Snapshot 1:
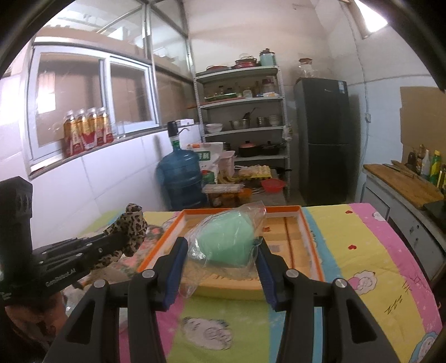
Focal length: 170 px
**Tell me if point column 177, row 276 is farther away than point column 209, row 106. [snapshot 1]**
No

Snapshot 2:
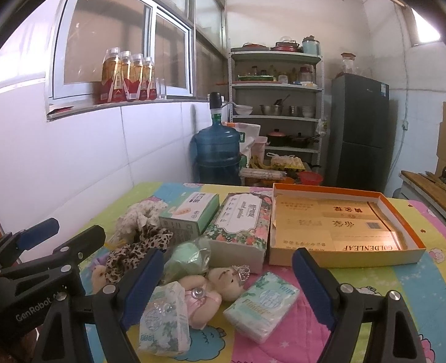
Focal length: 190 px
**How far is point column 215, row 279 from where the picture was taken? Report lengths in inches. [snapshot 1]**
~10.3 inches

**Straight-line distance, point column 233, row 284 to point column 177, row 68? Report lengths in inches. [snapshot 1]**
~85.5 inches

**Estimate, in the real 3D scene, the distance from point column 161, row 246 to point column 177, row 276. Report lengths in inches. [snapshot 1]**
~10.7 inches

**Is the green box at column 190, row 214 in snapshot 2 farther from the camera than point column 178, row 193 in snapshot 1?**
No

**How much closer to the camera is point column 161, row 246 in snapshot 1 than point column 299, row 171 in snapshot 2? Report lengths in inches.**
42.9 inches

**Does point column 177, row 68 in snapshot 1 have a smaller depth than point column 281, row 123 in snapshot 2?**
Yes

